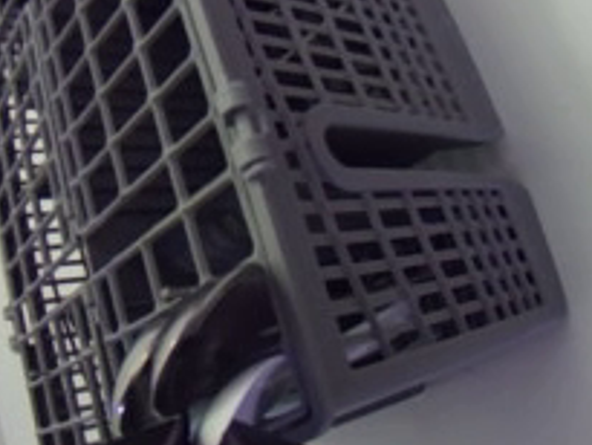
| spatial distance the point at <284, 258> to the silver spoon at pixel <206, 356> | 2 centimetres |
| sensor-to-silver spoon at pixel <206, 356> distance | 12 centimetres |
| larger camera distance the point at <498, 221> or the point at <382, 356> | the point at <498, 221> |
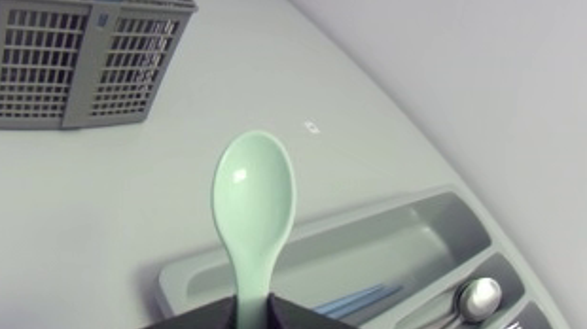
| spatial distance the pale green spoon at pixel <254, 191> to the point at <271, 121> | 36 centimetres |
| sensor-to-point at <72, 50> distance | 26 centimetres |
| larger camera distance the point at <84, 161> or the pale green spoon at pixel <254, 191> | the point at <84, 161> |
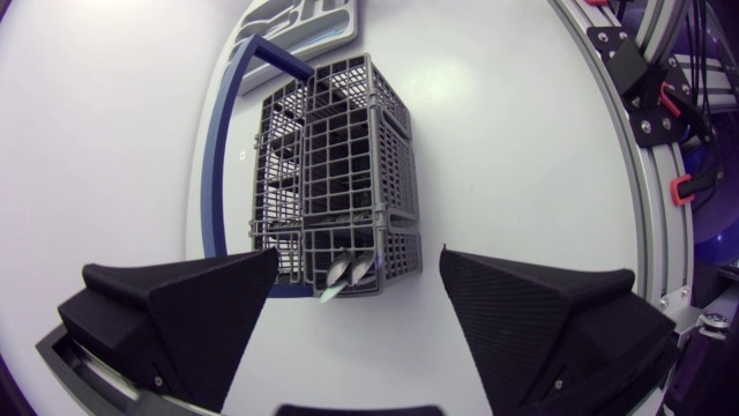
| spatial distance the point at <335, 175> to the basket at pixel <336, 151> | 2 centimetres |
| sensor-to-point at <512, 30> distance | 27 centimetres |
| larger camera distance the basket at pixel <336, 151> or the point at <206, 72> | the point at <206, 72> |
